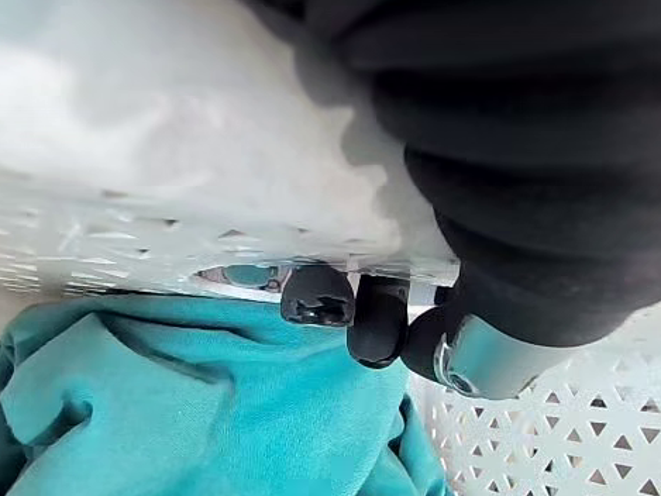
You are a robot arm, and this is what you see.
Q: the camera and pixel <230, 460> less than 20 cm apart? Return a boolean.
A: true
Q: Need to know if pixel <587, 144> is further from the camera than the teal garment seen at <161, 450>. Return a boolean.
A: false
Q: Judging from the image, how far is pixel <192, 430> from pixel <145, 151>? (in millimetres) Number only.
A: 101
